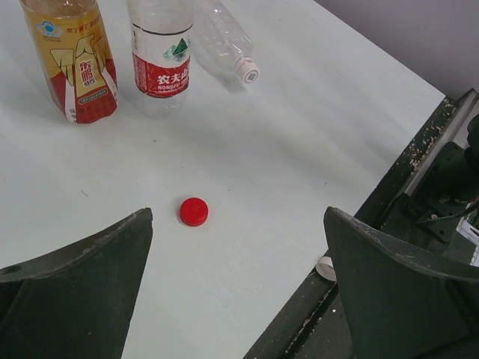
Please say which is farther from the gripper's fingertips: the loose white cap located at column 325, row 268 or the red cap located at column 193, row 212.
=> loose white cap
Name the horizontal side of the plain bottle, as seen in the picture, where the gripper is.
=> right
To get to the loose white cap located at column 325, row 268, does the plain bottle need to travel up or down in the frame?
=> down
